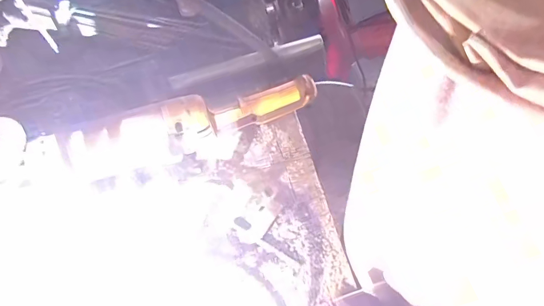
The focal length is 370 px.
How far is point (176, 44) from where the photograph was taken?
0.520 metres

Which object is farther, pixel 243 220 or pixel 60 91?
pixel 60 91

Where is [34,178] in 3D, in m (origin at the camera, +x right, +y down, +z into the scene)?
(-0.238, 0.026, 0.373)

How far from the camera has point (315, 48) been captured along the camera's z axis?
50.2 cm

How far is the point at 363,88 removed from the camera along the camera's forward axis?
5.279ft

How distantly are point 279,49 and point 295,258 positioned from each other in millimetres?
269

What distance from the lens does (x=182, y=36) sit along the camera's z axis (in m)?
0.521

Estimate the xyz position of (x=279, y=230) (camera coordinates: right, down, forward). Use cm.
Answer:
(0.8, 8.2, 39.2)

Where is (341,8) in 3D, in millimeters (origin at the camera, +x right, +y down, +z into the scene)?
(265, -550, 1416)

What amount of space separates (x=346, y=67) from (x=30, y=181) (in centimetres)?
137.1

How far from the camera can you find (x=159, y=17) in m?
0.522

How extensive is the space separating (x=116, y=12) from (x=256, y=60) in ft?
0.704

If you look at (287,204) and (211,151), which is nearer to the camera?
(287,204)

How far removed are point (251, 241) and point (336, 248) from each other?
0.088 m

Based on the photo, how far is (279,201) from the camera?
410 mm

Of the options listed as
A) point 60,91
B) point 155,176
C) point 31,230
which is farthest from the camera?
point 60,91

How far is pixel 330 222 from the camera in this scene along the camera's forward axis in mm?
393

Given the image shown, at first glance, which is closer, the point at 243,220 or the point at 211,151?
the point at 243,220

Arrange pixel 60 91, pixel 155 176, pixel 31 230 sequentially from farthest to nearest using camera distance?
pixel 60 91 > pixel 155 176 > pixel 31 230

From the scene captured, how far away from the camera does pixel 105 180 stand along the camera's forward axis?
418 mm

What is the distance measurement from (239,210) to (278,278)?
0.275ft

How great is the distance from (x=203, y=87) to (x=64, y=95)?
0.619 ft

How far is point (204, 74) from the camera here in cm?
48.1
